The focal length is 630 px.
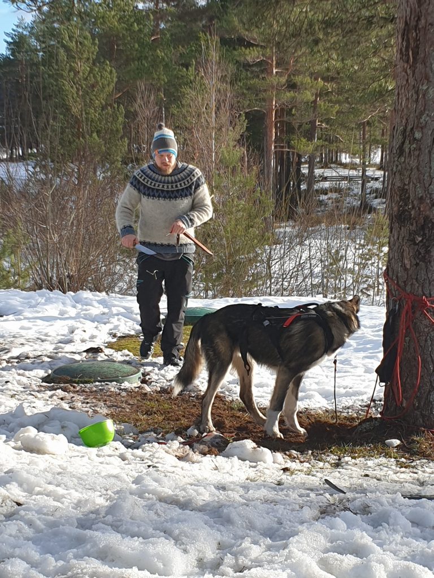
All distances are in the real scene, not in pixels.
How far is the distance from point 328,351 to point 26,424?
230cm

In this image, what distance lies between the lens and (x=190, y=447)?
4535mm

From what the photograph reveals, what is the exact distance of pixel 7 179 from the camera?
1418cm

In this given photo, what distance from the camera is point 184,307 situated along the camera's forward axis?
6875 millimetres

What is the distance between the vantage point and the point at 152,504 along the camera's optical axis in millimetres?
3201

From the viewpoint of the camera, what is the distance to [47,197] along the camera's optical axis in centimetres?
1316

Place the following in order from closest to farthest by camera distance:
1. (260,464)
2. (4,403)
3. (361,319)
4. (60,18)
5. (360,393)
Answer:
(260,464) < (4,403) < (360,393) < (361,319) < (60,18)

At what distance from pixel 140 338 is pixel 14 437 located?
394cm

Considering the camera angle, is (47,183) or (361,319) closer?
(361,319)

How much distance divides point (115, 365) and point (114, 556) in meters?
4.06

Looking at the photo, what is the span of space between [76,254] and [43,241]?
2.48 feet

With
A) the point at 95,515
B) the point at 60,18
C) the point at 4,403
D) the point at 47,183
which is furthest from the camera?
the point at 60,18

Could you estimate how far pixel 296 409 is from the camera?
193 inches

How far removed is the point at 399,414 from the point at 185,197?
10.5 feet

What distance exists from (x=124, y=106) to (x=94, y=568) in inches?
1163

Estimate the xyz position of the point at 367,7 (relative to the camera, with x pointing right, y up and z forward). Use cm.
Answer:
(192, 362, 810)

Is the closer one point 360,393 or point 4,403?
point 4,403

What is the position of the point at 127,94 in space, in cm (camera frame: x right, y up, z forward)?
(-427, 934, 3031)

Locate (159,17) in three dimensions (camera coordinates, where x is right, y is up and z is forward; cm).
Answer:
(-263, 1244, 2895)

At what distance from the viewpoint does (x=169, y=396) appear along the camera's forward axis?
584 centimetres

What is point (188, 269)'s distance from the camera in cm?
680

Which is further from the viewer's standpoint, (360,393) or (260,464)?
(360,393)

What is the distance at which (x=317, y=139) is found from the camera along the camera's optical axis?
34.2m
